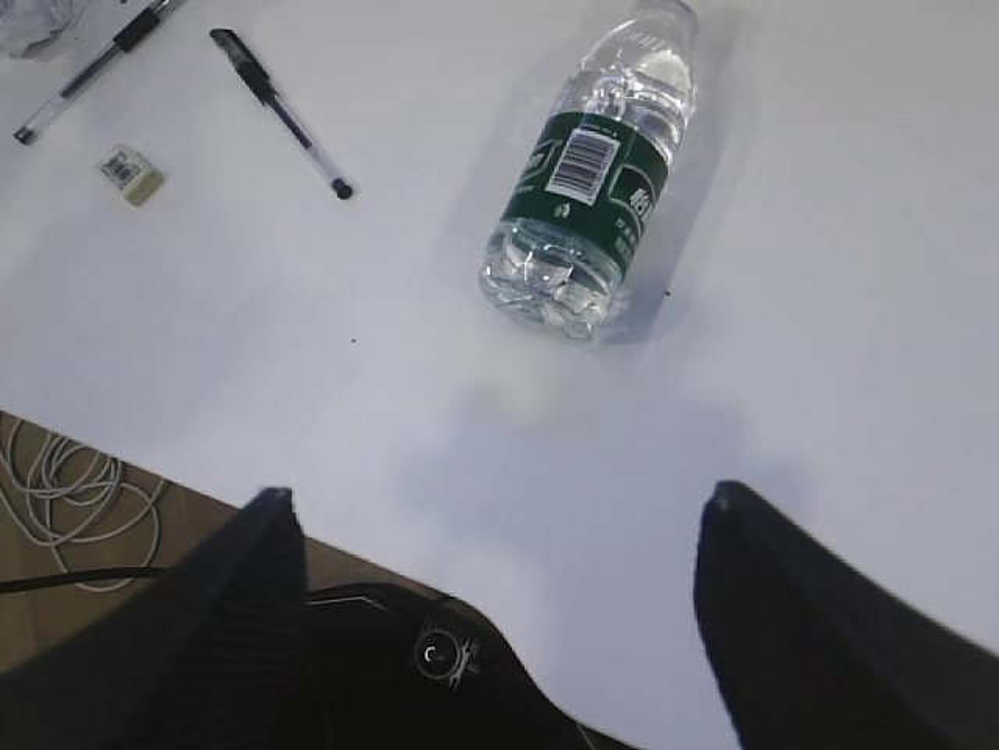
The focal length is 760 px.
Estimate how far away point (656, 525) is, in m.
0.320
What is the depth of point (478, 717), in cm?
83.6
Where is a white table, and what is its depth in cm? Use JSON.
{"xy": [812, 346], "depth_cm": 33.1}
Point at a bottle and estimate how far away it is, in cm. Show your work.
Position in the image: (601, 174)
Edges: (540, 133), (663, 187)
Size in the image = √((663 − 540)² + (187 − 133)²) = 134 px
True size ≈ 5.8 cm
Depth = focal length × true size ÷ size in the image = 760 × 5.8 ÷ 134 = 32.9 cm
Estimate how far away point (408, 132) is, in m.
0.416
